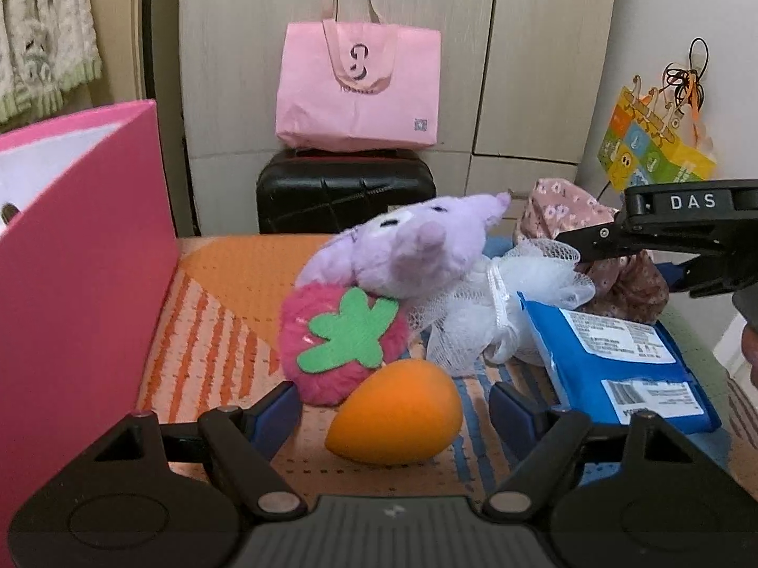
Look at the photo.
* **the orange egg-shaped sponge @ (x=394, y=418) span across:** 4.9 cm
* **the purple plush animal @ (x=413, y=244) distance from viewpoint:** 15.7 cm
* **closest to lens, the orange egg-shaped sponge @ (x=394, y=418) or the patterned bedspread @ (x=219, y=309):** the orange egg-shaped sponge
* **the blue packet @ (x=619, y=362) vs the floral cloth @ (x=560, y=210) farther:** the floral cloth
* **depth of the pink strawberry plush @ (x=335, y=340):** 15.8 cm
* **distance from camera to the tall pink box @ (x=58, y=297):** 9.6 cm
